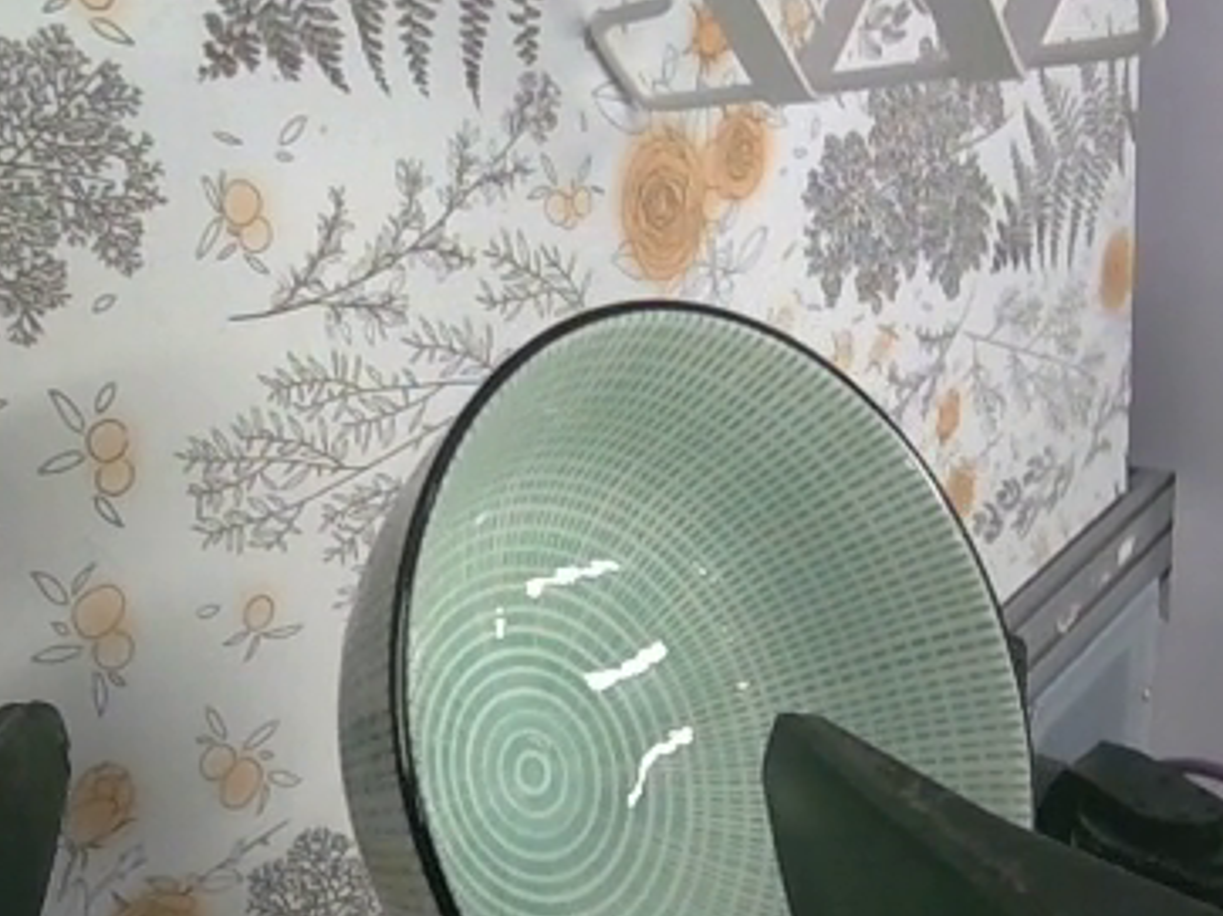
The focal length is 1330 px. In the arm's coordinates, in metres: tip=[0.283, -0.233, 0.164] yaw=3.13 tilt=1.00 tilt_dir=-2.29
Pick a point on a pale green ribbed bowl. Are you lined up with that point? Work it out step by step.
Pale green ribbed bowl: at (670, 539)
Where the gripper would land if lowered straight down: (389, 730)
Offset right in the image ≈ 0.078 m
Offset up in the image ≈ 0.012 m
Image right, in the arm's axes = (cos(yaw), sin(yaw)) = (cos(3.13), sin(3.13)) = (-1.000, 0.012)
Image up, in the arm's axes = (-sin(yaw), cos(yaw)) = (-0.012, -1.000)
Move = offset right × image right + offset up × image up = 0.078 × (-1.000, 0.012) + 0.012 × (-0.012, -1.000) = (-0.078, -0.011) m
New position = tip + move = (0.283, -0.233) + (-0.078, -0.011) = (0.205, -0.244) m
Distance to move = √((-0.078)² + (-0.011)²) = 0.079 m
Lined up (within 0.02 m)? 0.079 ≥ 0.02, so no
